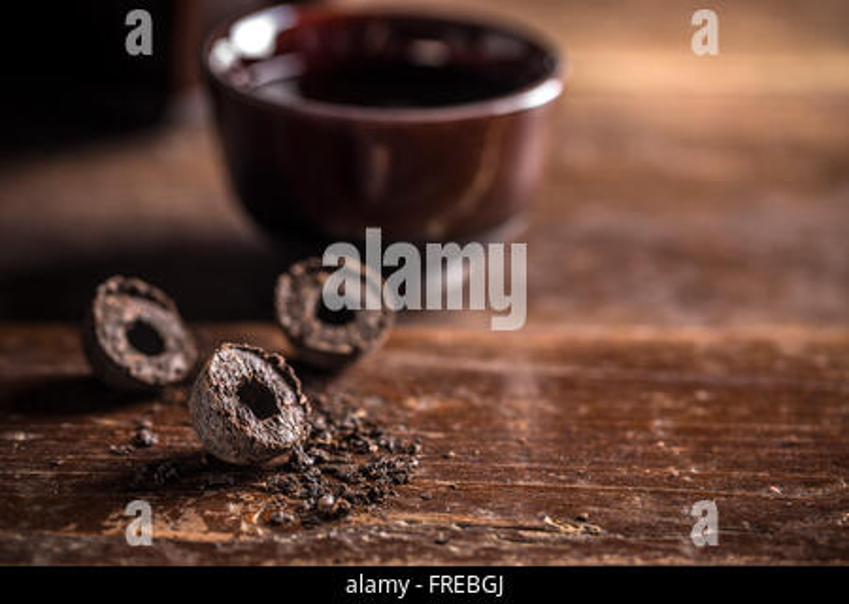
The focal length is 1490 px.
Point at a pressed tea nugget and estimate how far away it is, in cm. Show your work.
Location: (248, 404)
Edge pixels: (210, 359), (287, 452)
Size in the image = √((287 - 210)² + (452 - 359)²) = 121 px
Physical size ≈ 2.3 cm
Depth = focal length · physical size / size in the image = 1490 · 2.3 / 121 = 28.3 cm
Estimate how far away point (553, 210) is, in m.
0.412
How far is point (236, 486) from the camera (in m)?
0.284
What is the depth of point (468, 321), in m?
0.357
